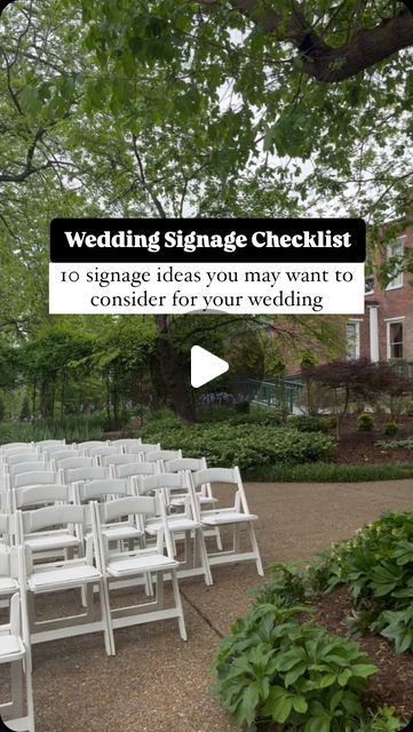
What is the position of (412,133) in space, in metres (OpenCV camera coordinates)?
(1.98, -2.24, 6.23)

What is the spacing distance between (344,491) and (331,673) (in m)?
7.17

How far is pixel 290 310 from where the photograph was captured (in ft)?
20.0

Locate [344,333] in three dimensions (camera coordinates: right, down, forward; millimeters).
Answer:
(3849, -907, 18016)

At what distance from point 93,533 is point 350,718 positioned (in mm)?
2278

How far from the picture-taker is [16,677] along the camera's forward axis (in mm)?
3207

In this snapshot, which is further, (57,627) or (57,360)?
(57,360)

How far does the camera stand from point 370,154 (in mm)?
8945

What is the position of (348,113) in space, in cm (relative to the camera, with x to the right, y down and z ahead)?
(122, -216, 555)

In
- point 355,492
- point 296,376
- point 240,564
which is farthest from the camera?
point 296,376

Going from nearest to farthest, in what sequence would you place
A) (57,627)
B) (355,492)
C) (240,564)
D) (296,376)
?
(57,627) → (240,564) → (355,492) → (296,376)

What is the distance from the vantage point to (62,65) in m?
11.7

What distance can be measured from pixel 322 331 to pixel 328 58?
12.0 metres

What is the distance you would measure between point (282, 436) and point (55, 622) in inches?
329

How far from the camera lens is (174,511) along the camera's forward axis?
7.45 meters

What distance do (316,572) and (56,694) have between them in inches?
69.4

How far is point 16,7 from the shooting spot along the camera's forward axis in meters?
11.0

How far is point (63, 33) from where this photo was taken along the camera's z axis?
11.3m

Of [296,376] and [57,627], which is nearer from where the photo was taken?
[57,627]

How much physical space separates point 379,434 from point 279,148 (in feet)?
39.4

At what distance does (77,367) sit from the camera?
1694 centimetres

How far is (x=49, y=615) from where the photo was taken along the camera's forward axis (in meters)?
4.82

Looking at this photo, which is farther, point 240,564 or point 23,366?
point 23,366
